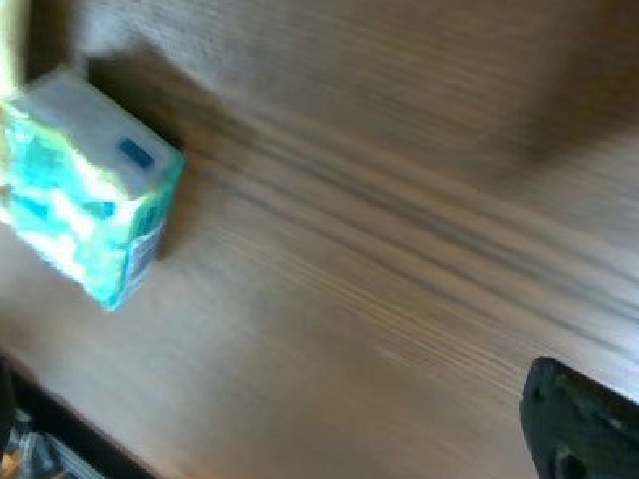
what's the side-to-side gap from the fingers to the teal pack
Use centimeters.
4.9 centimeters left
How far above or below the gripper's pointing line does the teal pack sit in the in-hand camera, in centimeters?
1.4 centimeters up
